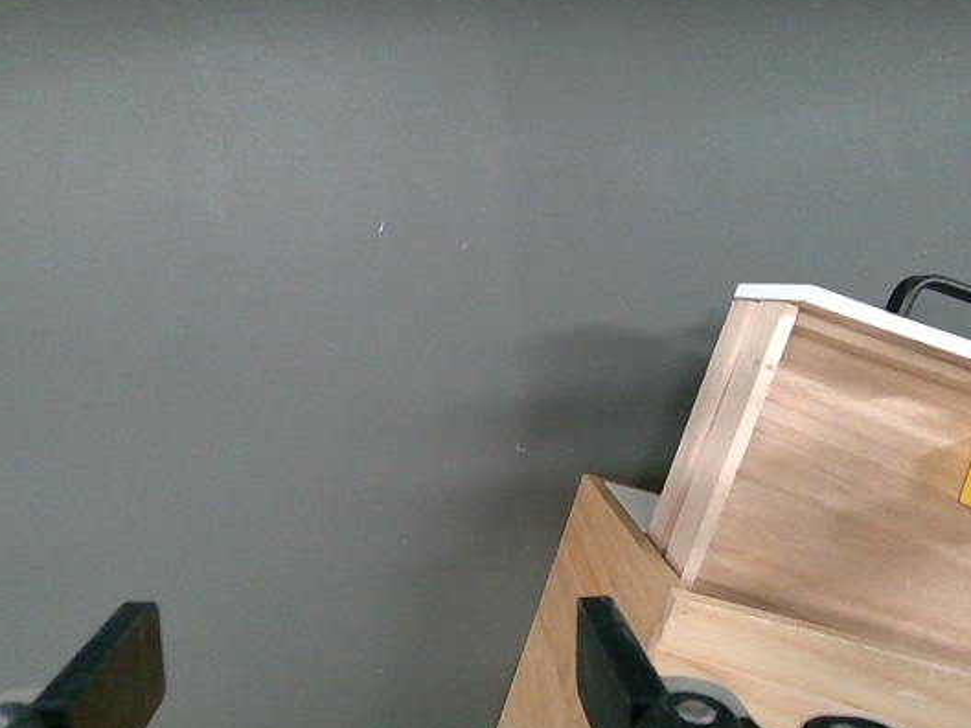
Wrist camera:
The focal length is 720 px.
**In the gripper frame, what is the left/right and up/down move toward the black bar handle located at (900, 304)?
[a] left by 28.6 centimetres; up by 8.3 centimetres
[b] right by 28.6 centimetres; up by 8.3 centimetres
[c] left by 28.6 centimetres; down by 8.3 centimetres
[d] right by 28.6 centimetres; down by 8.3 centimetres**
[b]

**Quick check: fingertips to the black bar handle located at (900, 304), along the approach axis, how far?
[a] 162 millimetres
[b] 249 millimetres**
[b]

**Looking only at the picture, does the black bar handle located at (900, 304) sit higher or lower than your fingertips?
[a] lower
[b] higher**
[b]

